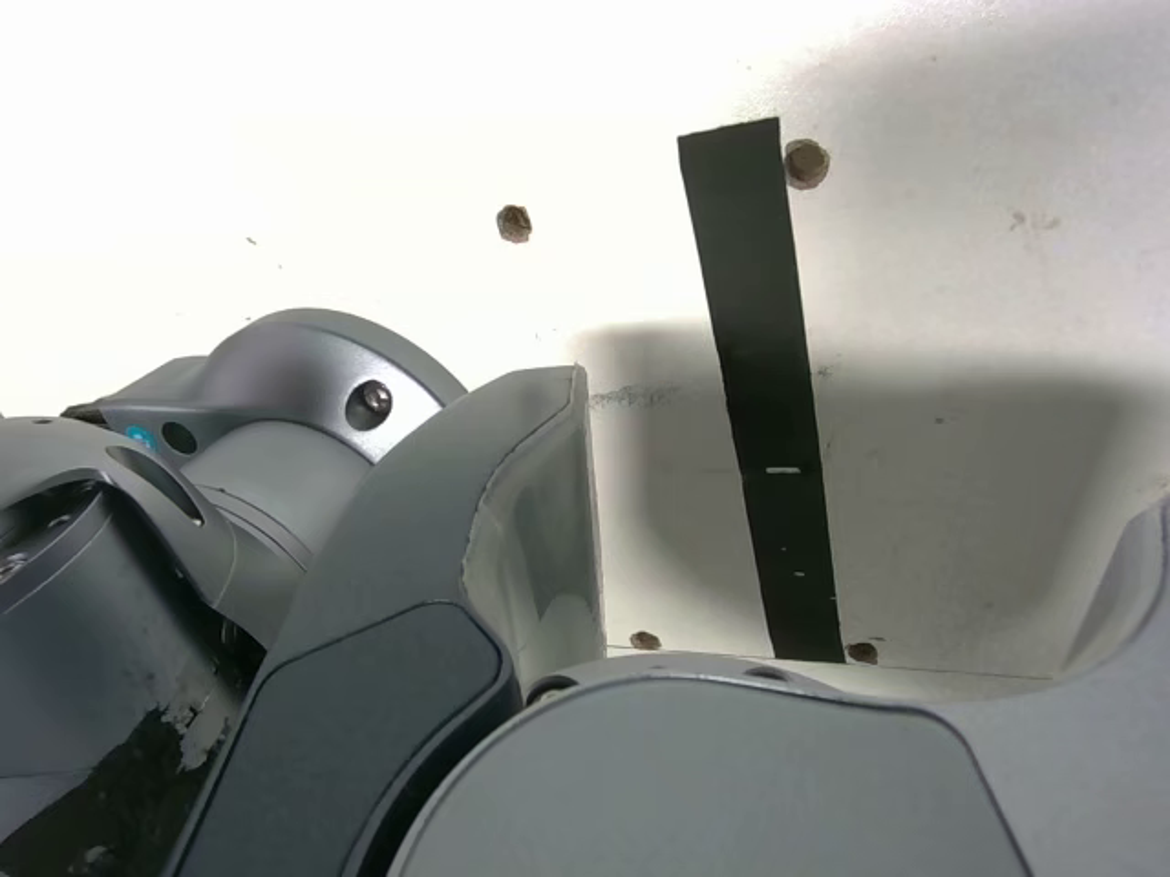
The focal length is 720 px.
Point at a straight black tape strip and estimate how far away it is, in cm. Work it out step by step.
Pixel: (759, 384)
Edges: (726, 400), (811, 389)
Apparent size = √((811 - 726)² + (400 - 389)²) = 86 px
Physical size ≈ 2.0 cm
Distance = focal length · physical size / apparent size = 720 · 2.0 / 86 = 16.7 cm
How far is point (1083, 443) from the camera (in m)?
0.150
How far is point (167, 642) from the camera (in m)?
0.134
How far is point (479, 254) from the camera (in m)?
0.170
